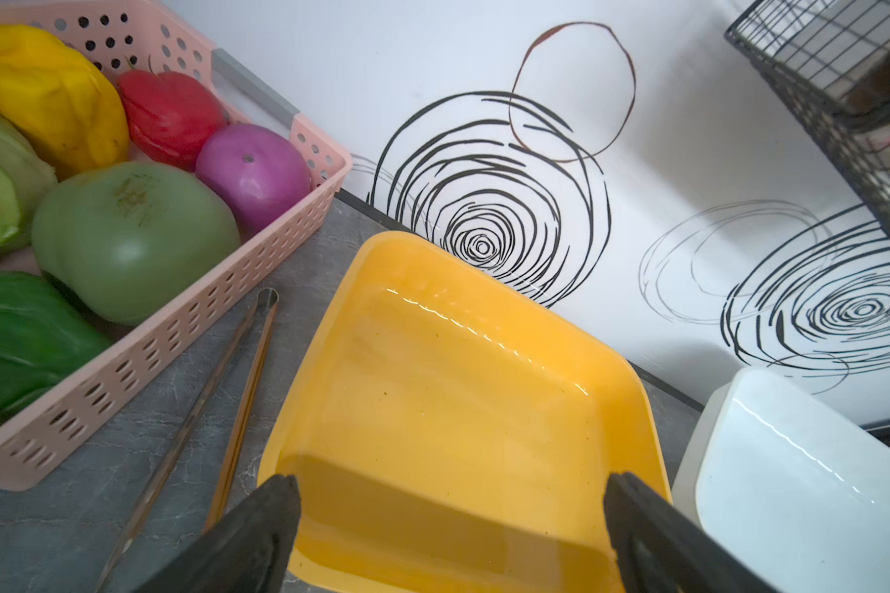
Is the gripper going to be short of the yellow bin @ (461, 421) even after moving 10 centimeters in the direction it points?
yep

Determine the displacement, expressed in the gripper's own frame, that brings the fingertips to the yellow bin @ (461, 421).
Shift 12 millimeters to the right, 157 millimeters down and 176 millimeters forward.

